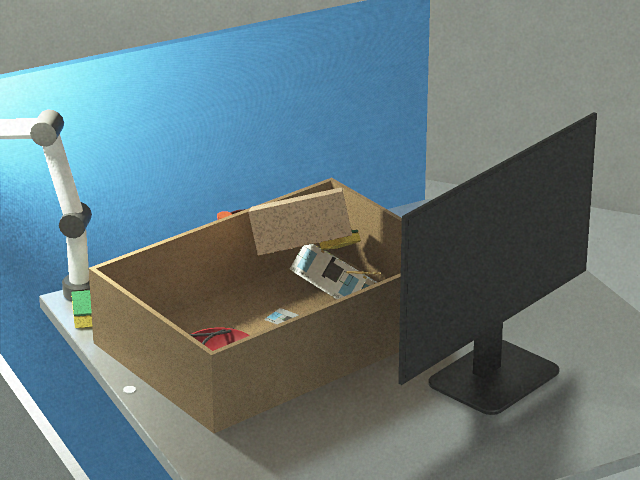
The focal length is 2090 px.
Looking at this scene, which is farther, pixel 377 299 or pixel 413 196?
pixel 413 196

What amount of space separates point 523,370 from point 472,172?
272.2cm

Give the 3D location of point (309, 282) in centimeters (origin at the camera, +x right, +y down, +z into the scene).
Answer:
(-2.2, 8.7, 430.5)

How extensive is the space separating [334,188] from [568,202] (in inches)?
22.51

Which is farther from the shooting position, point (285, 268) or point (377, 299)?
point (285, 268)

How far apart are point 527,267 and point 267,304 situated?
578 mm

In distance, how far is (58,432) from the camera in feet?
15.68

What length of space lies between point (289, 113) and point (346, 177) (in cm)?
24.4

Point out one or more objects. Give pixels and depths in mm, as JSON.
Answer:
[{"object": "box", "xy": [300, 221], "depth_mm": 4049}, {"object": "sponge", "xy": [341, 241], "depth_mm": 4201}]

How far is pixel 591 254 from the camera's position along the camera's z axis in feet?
20.75

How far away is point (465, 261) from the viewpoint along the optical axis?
3776 mm

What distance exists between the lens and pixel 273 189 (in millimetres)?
4758

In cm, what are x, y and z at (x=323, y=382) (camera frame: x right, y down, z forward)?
(0.7, 27.0, 397.1)

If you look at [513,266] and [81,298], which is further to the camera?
[81,298]

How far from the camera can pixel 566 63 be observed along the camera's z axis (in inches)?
251.48

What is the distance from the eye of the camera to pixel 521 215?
12.684 ft

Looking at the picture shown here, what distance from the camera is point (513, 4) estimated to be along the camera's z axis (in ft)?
20.86

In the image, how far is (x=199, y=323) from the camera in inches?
163.98
